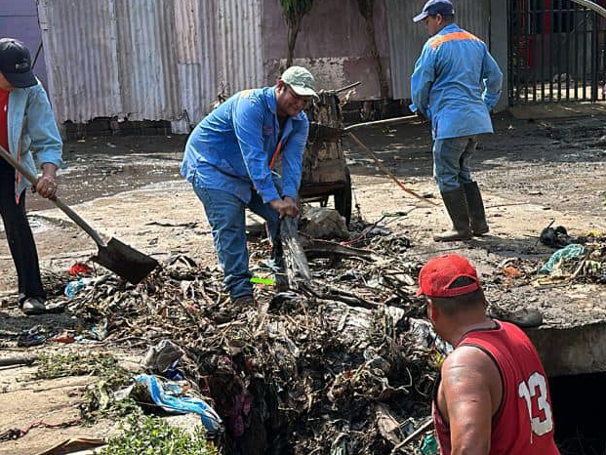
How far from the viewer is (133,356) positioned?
618 centimetres

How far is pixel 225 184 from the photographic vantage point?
6932 millimetres

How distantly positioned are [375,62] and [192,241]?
6.70 metres

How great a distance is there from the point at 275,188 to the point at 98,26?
29.2 feet

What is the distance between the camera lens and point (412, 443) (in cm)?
569

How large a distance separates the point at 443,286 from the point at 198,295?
11.3 ft

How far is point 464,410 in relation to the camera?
3.49 meters

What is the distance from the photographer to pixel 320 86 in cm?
1449

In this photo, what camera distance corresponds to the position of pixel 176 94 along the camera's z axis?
49.9 feet

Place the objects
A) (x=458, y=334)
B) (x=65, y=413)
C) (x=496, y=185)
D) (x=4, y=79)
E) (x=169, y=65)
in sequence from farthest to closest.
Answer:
(x=169, y=65)
(x=496, y=185)
(x=4, y=79)
(x=65, y=413)
(x=458, y=334)

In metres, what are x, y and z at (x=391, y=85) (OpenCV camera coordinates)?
(1.15, -1.83, 15.27)

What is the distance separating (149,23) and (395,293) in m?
8.95

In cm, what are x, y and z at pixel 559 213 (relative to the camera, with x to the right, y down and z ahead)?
(208, -12, 943)

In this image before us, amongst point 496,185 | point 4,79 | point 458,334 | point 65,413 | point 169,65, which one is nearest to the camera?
point 458,334

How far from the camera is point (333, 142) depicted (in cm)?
848

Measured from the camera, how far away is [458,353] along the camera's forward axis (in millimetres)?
3565

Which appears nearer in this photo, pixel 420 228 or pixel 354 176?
pixel 420 228

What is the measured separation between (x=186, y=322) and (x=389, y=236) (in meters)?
2.46

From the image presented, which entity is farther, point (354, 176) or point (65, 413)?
point (354, 176)

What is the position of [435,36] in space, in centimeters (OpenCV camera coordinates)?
(94, -135, 837)

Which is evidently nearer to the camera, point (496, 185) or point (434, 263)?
point (434, 263)

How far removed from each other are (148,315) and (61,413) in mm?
1446

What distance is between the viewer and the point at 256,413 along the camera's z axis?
6.09 m
